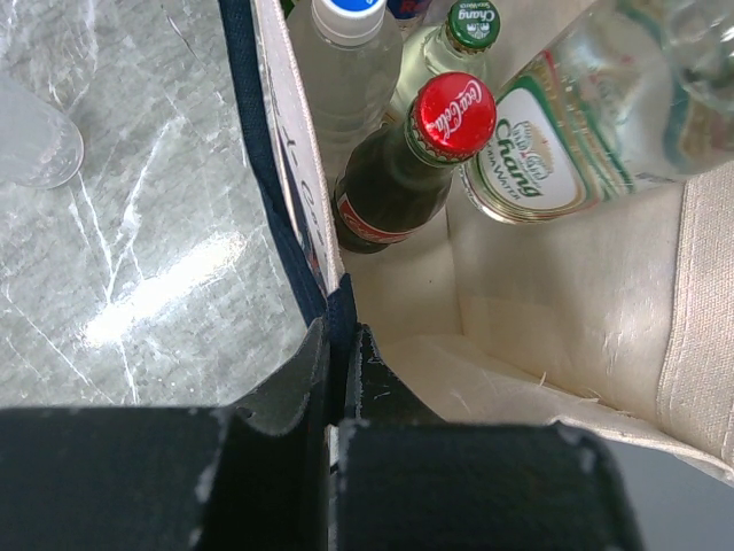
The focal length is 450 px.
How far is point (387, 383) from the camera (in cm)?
9.2
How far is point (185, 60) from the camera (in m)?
0.367
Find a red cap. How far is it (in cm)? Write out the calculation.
Pixel: (454, 114)
Edges: (455, 72), (455, 162)
Size in pixels = 162 - 72 = 90 px
Physical size ≈ 2.8 cm
Distance = focal length × physical size / size in pixels = 450 × 2.8 / 90 = 14.0 cm
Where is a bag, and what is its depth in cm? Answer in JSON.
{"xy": [590, 320], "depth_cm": 21.6}
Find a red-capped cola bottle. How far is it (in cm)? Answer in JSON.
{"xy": [393, 186], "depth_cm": 19.7}
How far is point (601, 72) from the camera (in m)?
0.134
